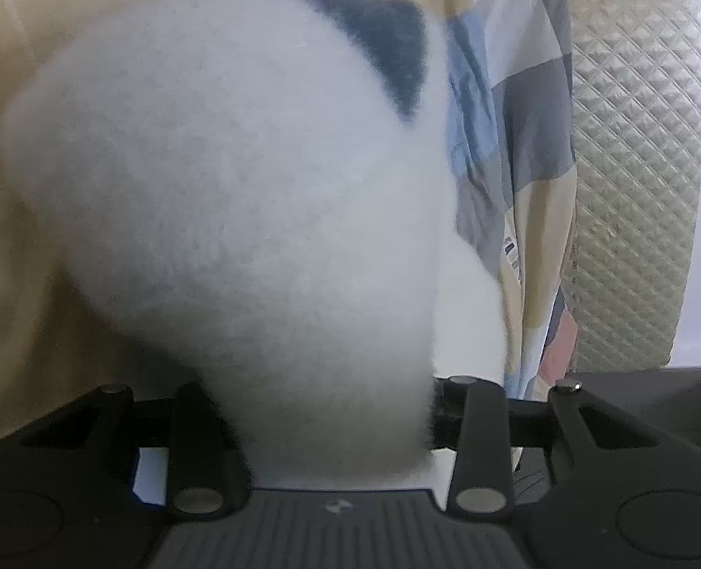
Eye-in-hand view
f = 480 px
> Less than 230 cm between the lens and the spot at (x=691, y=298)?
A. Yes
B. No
A
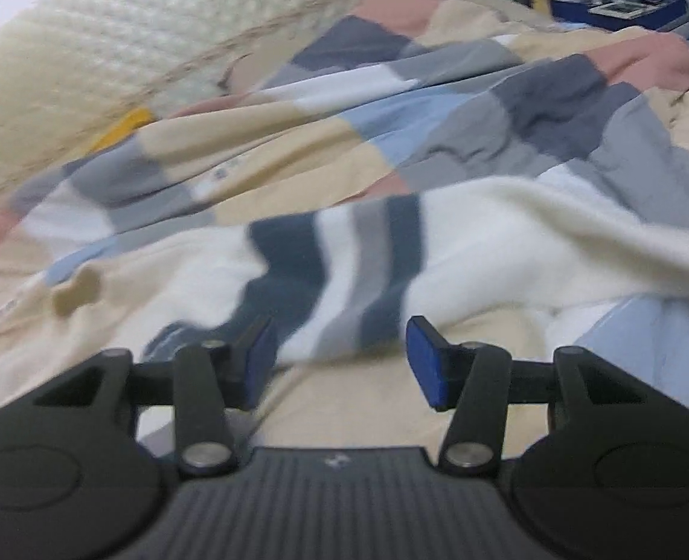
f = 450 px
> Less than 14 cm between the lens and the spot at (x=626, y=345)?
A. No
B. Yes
A
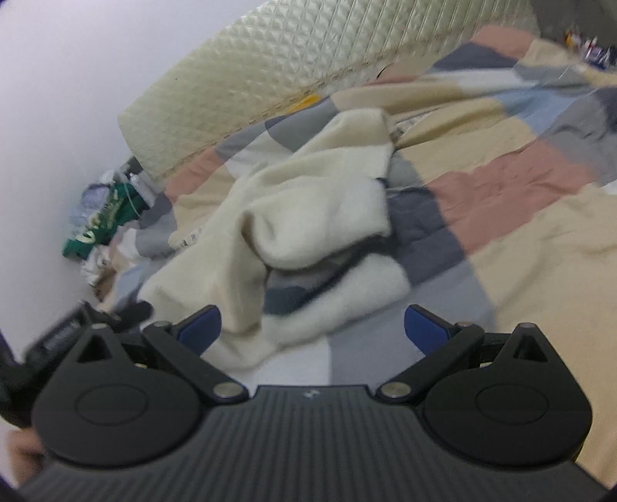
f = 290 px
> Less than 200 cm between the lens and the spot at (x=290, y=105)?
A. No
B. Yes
B
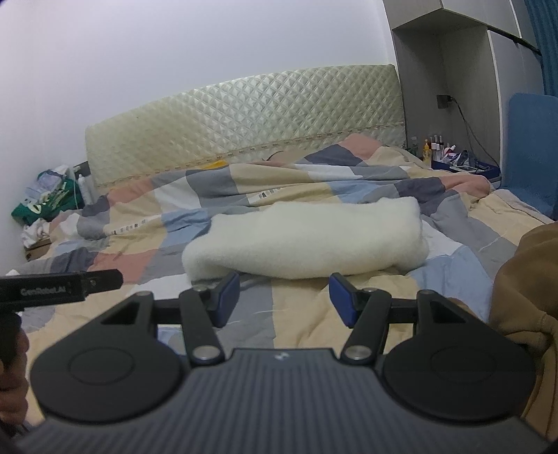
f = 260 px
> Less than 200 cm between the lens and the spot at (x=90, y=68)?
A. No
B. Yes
B
